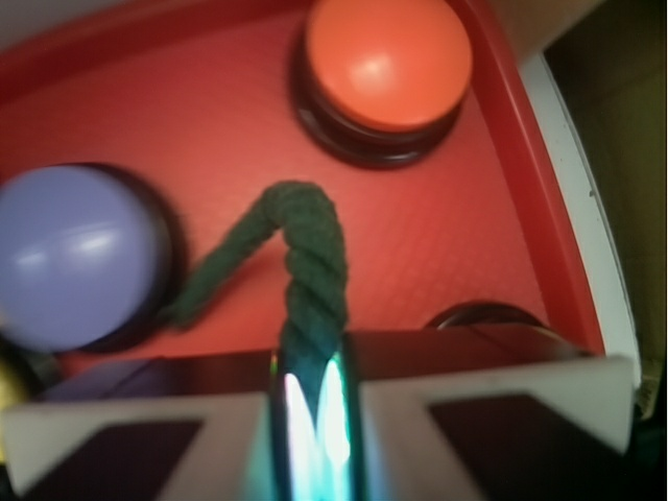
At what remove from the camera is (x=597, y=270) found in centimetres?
19.0

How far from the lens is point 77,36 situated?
0.476 ft

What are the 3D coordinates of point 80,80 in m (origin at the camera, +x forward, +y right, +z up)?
(0.155, -0.114, 0.084)

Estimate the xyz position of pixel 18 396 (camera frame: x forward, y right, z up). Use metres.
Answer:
(0.128, -0.122, -0.058)

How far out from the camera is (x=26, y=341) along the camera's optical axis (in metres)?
0.123

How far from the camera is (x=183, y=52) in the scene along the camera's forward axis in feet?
0.530

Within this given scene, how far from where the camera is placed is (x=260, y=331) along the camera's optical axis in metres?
0.160

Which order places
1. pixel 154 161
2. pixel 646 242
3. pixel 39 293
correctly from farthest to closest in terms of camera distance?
pixel 646 242, pixel 154 161, pixel 39 293

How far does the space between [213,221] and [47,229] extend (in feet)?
0.213

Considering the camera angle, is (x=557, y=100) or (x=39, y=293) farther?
(x=557, y=100)

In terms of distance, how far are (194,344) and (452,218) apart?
141mm

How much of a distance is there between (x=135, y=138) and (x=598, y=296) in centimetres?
26.4

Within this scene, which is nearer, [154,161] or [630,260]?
[154,161]

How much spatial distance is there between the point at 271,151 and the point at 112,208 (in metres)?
0.075

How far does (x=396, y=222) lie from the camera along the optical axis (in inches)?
6.77

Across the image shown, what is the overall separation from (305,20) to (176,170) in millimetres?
101

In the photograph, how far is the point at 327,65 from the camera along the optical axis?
5.26 inches

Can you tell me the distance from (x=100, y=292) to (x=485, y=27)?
212 mm

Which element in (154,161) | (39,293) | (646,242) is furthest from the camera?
(646,242)

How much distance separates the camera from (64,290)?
0.122 metres

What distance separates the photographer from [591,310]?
0.167m

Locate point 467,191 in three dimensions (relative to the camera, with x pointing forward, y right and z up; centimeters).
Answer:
(17.8, 7.8, 3.3)

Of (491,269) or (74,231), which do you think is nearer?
(74,231)
